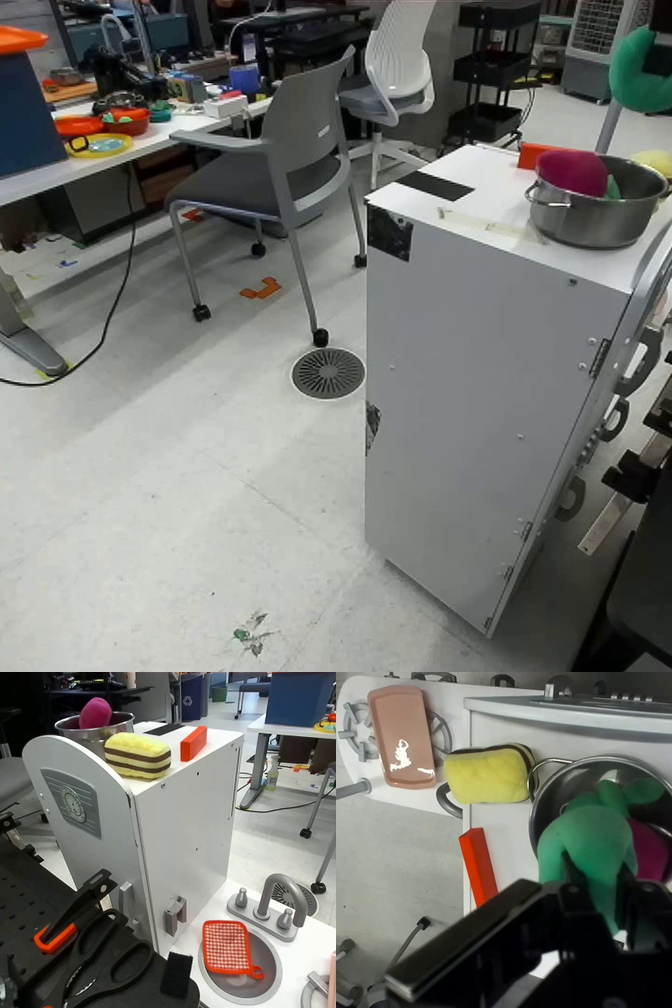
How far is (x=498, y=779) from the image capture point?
286 mm

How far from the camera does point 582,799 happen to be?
11.07 inches

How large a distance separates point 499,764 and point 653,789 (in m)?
0.125

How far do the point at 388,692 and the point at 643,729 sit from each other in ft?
2.190

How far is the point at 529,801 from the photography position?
1.102 feet

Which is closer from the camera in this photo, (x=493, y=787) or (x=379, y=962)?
(x=493, y=787)

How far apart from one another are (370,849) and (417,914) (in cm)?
37.2

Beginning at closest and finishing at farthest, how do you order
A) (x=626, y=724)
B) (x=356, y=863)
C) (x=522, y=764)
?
(x=626, y=724) → (x=522, y=764) → (x=356, y=863)

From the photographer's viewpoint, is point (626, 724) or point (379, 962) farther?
point (379, 962)

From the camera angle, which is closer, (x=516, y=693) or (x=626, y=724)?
(x=626, y=724)

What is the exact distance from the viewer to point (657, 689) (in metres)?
0.950

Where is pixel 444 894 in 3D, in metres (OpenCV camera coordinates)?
(-0.262, 0.240, 1.538)

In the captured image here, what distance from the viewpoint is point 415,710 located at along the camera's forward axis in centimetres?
74.6

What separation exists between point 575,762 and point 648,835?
80 mm

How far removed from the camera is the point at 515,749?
11.18 inches

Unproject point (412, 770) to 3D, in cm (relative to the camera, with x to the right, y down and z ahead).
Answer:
(-20.8, -16.1, 80.9)

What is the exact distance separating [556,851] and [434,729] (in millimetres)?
679

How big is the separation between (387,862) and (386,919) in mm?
332

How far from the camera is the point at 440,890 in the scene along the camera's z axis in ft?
5.059

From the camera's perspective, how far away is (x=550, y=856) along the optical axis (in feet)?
0.557

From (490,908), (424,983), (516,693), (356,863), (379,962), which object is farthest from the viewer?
(379,962)

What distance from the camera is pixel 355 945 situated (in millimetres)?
1937

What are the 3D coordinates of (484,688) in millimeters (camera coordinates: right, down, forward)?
(-38, -314, 715)
